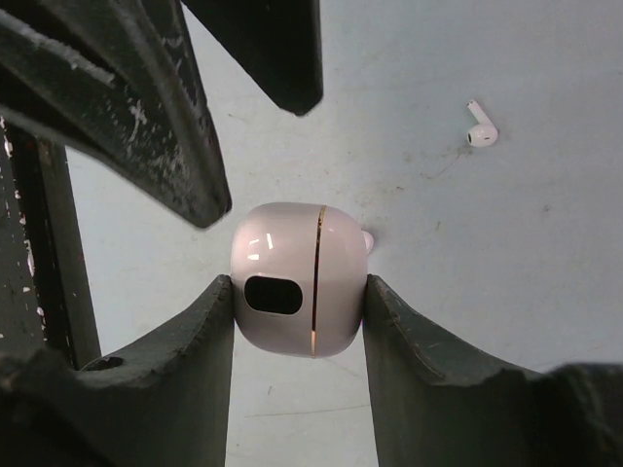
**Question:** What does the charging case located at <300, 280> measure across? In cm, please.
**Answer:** 4.2

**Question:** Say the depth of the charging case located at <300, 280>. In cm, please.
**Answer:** 12.8

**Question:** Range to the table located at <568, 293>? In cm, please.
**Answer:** 29.5

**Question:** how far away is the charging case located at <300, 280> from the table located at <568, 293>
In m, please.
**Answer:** 0.254

